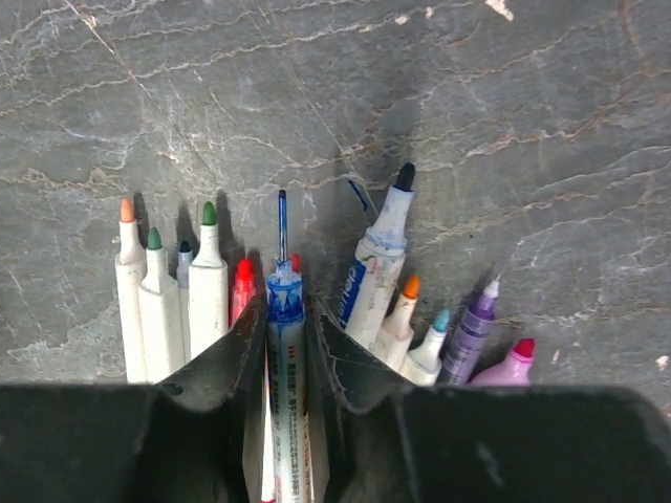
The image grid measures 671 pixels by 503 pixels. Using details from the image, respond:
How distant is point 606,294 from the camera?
151 mm

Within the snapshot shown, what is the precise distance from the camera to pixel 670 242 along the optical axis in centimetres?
14.4

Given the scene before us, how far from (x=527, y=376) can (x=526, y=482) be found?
145 millimetres

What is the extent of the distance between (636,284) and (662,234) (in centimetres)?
1.7

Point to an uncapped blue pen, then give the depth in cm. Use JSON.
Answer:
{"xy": [285, 367], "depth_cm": 11.7}

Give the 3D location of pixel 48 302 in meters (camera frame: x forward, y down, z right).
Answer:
(0.163, 0.019, -0.110)

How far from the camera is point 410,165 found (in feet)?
0.446

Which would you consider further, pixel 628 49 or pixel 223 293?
pixel 223 293

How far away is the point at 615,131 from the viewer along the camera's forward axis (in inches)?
5.20

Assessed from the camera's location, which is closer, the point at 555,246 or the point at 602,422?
the point at 602,422

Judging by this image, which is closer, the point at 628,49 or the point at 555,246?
the point at 628,49

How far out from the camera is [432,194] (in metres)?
0.141

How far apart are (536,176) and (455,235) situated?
1.10 inches

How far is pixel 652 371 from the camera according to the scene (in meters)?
0.161

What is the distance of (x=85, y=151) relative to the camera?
140 millimetres

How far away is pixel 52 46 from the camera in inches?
5.05

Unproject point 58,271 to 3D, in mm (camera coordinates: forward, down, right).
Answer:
(158, 8, -102)

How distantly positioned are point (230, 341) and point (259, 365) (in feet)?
0.041
